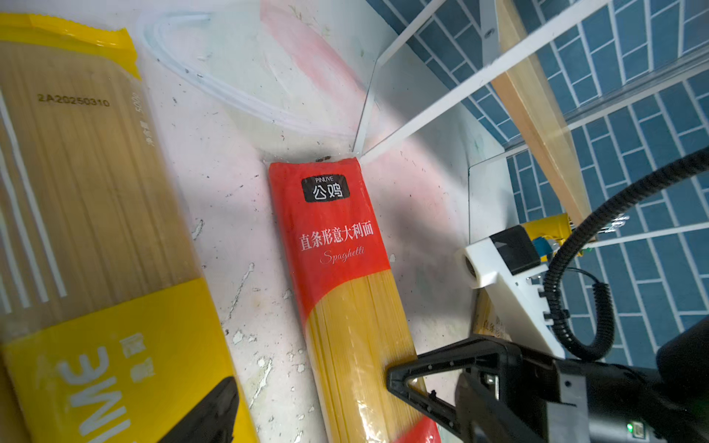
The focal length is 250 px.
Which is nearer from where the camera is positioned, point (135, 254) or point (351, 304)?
point (135, 254)

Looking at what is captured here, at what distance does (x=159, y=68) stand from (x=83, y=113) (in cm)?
7.6

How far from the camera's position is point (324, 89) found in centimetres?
30.0

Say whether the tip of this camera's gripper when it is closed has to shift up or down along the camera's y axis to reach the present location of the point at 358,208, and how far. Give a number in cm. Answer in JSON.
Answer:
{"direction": "up", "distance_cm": 7.8}

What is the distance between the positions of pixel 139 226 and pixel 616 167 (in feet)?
3.022

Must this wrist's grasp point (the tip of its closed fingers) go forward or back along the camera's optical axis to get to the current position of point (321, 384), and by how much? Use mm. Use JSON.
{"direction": "forward", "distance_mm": 83}

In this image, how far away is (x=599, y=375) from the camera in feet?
0.437

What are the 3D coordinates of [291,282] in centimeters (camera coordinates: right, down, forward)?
(-4.8, 3.3, 22.0)

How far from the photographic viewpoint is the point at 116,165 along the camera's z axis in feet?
0.469

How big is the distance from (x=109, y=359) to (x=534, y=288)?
0.251 meters

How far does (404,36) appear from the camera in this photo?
0.354 m

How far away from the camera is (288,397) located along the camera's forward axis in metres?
0.197

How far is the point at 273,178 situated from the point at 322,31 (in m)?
0.237

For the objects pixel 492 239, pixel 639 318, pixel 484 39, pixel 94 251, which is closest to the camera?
pixel 94 251

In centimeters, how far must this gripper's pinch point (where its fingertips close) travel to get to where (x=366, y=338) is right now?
9.1

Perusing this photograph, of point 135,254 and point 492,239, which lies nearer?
point 135,254

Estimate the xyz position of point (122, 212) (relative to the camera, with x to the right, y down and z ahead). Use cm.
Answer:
(-12.6, -1.6, 14.0)

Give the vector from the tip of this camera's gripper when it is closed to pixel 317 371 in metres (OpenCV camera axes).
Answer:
(-0.020, 0.036, 0.086)

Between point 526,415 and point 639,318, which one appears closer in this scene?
point 526,415

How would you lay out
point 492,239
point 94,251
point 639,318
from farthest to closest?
1. point 639,318
2. point 492,239
3. point 94,251

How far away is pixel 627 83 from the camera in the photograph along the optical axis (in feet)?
1.956

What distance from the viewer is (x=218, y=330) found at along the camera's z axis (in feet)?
0.533

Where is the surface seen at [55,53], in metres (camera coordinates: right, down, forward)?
(-0.159, -0.098, 0.137)

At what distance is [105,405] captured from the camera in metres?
0.117

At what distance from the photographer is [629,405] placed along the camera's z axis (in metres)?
0.130

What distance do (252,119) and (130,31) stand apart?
0.308 ft

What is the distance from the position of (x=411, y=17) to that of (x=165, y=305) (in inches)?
22.95
